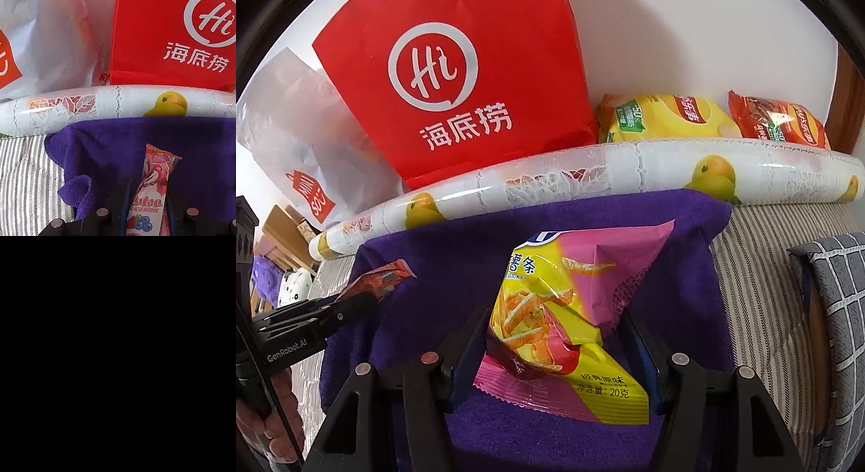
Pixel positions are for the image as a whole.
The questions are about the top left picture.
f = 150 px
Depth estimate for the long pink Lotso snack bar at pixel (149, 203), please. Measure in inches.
3.3
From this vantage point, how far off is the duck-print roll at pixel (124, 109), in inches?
6.4
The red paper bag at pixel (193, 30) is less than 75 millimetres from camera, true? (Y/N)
N
